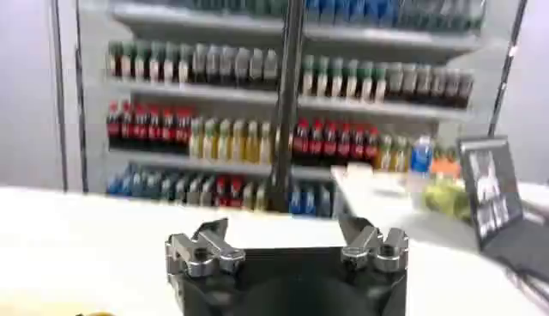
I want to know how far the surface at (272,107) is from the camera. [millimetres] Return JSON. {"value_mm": 1432}
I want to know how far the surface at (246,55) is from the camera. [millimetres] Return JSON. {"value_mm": 1384}
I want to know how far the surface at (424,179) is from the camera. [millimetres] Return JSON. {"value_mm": 888}
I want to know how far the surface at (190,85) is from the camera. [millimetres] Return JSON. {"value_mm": 1387}
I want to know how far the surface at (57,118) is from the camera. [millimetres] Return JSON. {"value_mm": 2065}
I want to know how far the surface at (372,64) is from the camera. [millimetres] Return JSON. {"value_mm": 1383}
